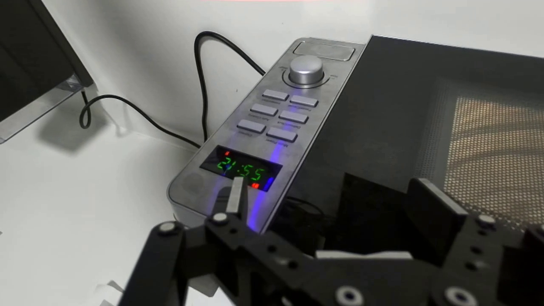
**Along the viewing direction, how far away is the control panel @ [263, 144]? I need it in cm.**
21.8 cm

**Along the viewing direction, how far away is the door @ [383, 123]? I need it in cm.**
22.7 cm

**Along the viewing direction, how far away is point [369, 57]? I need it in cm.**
28.8 cm

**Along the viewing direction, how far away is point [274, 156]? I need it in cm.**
20.9 cm

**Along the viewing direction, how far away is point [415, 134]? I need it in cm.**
21.7 cm

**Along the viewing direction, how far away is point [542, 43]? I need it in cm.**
25.2 cm

